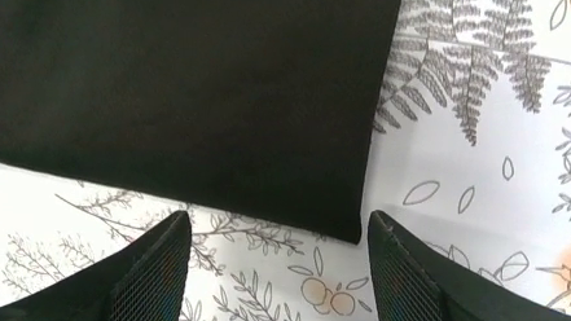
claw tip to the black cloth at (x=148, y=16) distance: 3.4 inches.
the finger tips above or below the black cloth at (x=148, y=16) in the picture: Below.
